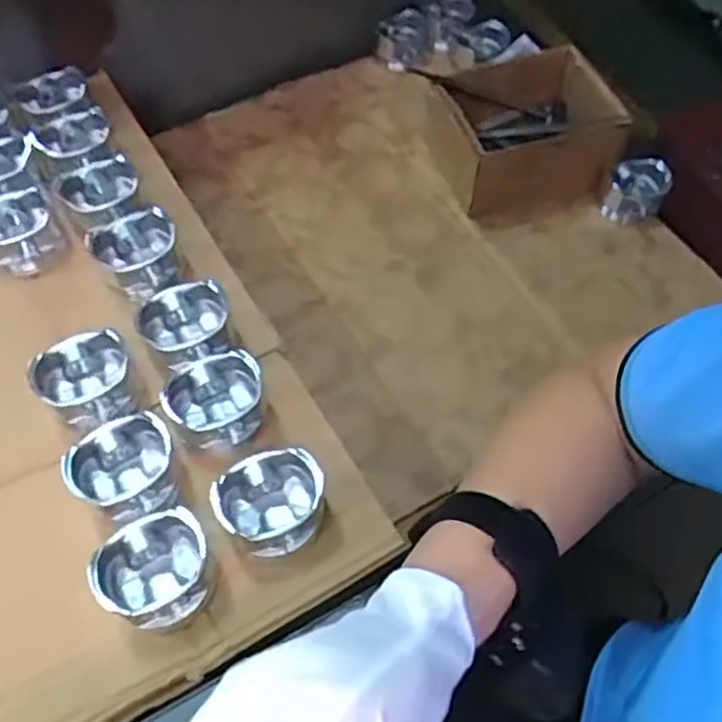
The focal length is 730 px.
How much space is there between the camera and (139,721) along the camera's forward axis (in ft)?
1.286

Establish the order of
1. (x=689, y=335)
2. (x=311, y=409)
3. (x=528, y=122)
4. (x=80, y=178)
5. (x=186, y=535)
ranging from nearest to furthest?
(x=689, y=335) < (x=186, y=535) < (x=311, y=409) < (x=80, y=178) < (x=528, y=122)

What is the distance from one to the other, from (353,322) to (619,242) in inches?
12.92

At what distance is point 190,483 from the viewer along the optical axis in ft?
1.839

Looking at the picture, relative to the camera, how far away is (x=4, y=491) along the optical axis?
1.802 ft

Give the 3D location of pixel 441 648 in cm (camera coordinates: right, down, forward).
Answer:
(3.1, 10.9, 27.6)

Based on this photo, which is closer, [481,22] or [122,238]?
[122,238]

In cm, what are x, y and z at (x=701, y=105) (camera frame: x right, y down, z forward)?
(36.3, -27.3, 77.7)

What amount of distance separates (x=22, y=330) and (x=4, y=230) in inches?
3.62

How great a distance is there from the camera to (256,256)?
82.4 centimetres

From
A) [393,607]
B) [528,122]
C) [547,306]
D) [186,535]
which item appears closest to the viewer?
[393,607]

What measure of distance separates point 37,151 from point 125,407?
0.291m

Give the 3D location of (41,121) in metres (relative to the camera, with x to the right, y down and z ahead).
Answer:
(-0.327, -0.245, 0.743)

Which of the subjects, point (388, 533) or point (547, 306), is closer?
point (388, 533)

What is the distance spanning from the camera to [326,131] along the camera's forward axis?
0.939m

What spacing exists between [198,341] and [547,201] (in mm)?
490

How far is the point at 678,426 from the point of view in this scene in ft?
1.086

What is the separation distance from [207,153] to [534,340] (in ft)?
1.526

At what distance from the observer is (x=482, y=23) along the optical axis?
3.210 feet

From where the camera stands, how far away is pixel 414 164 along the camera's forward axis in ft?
2.916

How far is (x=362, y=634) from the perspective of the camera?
0.888 feet

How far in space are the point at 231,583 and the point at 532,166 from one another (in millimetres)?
548

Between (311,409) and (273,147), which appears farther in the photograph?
(273,147)
